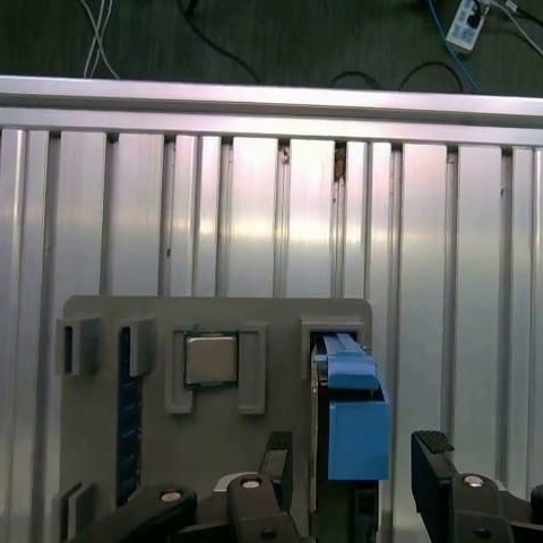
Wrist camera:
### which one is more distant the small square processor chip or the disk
the small square processor chip

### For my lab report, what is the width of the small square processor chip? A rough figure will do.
approximately 3cm

